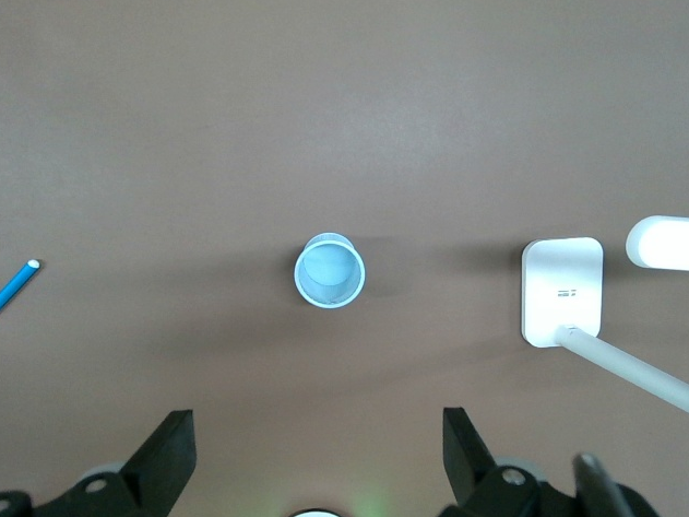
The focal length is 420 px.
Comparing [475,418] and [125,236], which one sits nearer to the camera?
[125,236]

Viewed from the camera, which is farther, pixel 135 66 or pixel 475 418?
pixel 475 418

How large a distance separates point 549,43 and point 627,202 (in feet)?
0.866

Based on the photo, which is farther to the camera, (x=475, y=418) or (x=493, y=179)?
(x=475, y=418)

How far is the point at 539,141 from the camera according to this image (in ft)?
2.026

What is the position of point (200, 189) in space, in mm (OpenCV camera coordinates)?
(-210, -100, 615)

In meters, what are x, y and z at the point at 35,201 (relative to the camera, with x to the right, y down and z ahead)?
(-0.450, -0.082, 0.611)

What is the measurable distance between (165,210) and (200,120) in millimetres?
139

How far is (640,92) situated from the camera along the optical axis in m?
0.610

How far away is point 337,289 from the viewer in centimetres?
60.8

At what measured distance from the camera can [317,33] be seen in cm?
58.6

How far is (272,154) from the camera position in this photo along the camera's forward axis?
2.003 ft

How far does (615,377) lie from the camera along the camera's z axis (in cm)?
68.0

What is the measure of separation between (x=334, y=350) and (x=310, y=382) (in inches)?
2.55

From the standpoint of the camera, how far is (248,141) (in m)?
0.607

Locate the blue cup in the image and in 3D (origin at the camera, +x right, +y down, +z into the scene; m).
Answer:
[331, 271], at (-0.019, 0.020, 0.630)

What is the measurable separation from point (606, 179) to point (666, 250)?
1.190 ft

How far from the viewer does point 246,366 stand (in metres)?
0.659
